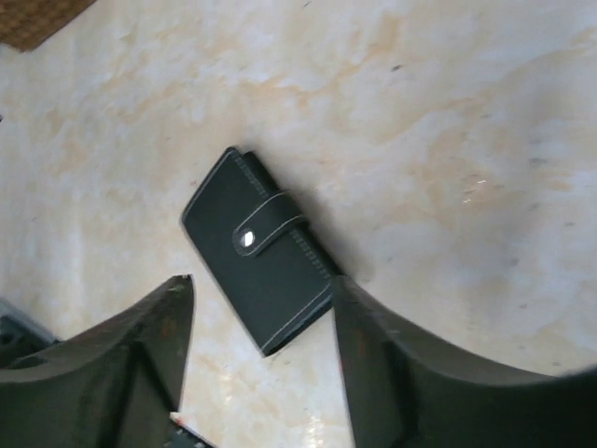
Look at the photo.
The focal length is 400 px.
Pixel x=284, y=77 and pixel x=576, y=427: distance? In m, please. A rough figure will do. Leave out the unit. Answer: 0.22
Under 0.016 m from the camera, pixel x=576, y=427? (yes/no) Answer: no
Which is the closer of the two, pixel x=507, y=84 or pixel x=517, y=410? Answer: pixel x=517, y=410
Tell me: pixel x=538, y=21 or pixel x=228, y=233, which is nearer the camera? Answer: pixel x=538, y=21
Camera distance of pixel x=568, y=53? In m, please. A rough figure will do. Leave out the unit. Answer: 0.16
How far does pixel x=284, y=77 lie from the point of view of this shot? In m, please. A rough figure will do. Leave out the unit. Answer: 0.23
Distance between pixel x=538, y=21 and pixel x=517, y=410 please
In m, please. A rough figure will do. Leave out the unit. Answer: 0.16
